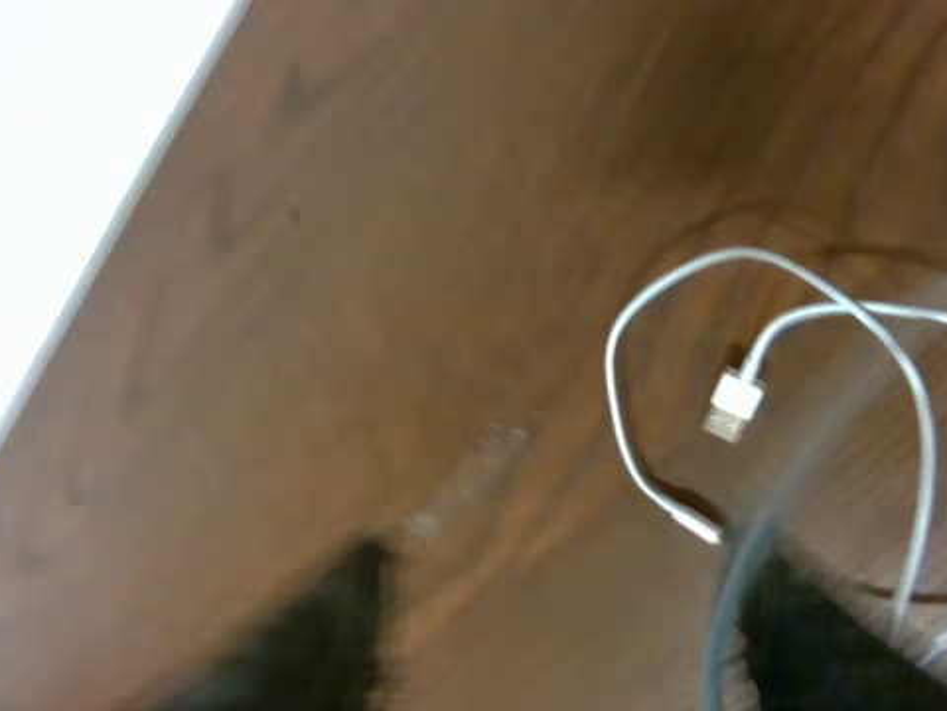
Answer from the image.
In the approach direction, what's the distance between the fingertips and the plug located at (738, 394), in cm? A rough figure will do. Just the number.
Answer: 13
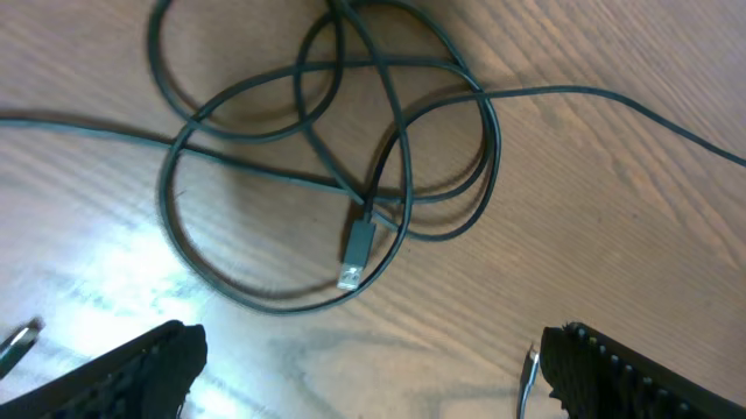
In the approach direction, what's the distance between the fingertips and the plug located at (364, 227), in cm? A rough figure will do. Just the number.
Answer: 13
